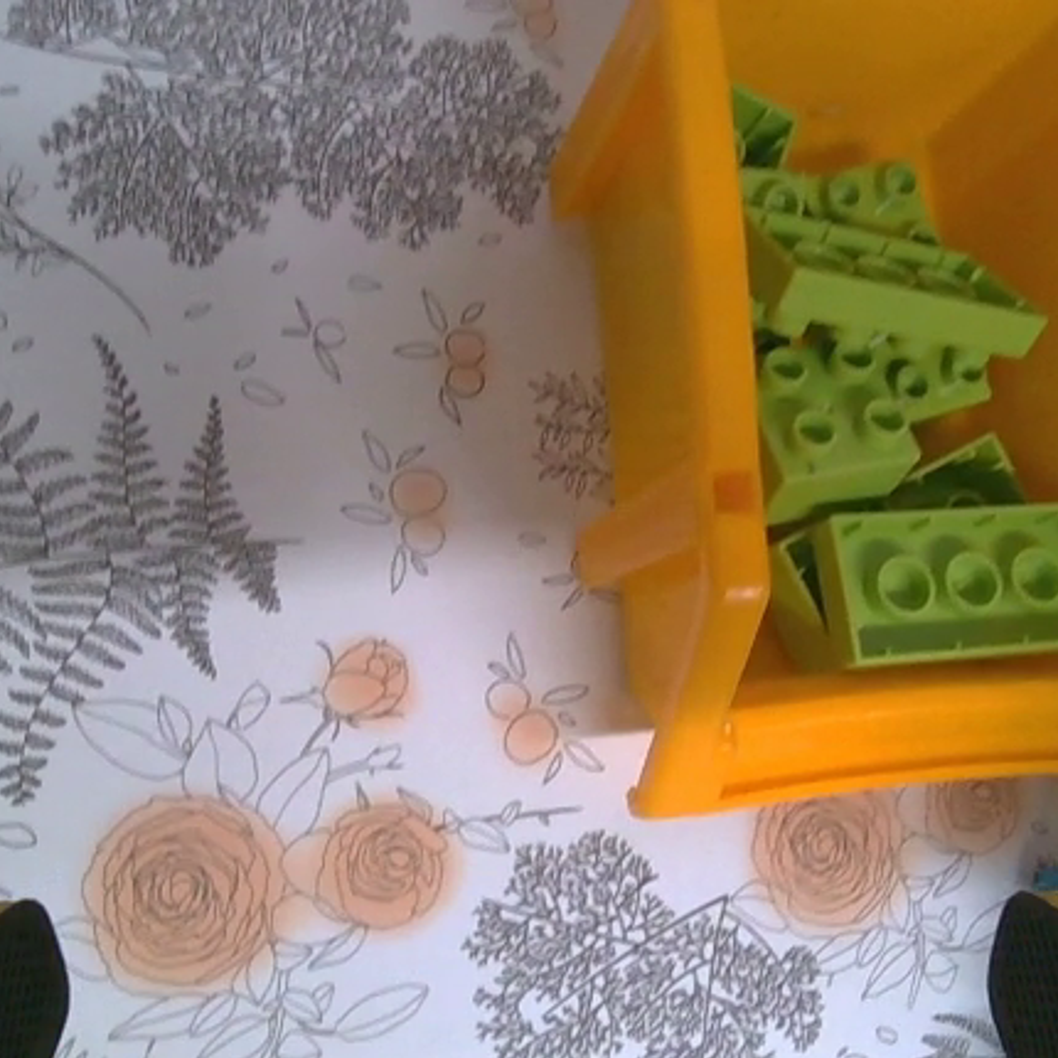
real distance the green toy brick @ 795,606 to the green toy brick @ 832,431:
42 mm.
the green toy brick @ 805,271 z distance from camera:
179 mm.
